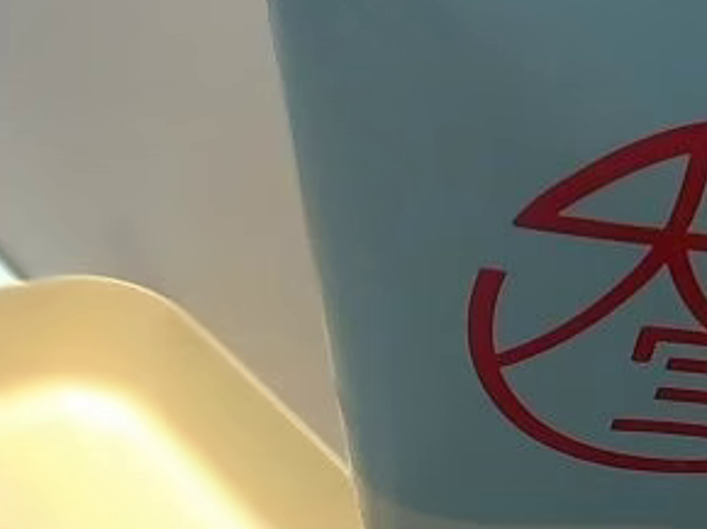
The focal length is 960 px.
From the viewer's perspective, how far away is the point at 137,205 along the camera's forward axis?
0.576 metres

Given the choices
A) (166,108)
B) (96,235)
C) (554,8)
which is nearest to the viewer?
(554,8)

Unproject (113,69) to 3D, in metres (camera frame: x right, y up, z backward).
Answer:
(-0.133, 0.109, -0.570)

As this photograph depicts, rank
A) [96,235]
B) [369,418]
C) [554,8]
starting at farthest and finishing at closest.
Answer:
[96,235] > [369,418] > [554,8]

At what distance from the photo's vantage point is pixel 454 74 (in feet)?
0.210

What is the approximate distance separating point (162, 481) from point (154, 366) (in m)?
0.066

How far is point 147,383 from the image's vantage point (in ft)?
1.882

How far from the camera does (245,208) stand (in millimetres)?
514

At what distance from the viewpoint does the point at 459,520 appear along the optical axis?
3.66 inches

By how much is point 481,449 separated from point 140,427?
509 mm

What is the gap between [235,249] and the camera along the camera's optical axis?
0.526 metres

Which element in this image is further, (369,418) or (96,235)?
(96,235)

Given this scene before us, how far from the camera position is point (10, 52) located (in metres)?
0.638

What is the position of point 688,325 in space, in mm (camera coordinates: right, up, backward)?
(26, -5, -72)

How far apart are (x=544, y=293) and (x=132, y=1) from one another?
51.3 centimetres

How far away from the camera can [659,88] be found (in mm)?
62

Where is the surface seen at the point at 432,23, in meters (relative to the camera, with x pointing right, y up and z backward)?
(0.005, 0.015, -0.063)

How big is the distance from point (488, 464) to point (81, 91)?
550 mm

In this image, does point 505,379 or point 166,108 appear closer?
point 505,379

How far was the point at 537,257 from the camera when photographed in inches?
2.79

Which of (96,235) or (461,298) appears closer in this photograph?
(461,298)
